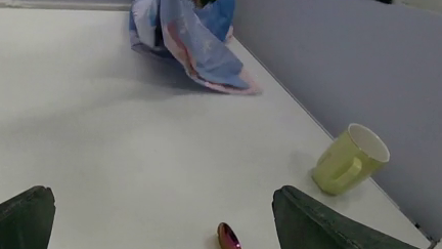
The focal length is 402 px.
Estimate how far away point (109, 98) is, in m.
0.614
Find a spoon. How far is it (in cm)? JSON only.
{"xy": [229, 244], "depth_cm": 50.7}
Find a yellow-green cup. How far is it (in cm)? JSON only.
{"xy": [349, 159], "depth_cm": 63.5}
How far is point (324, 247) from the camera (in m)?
0.099
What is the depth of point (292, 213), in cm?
12.6
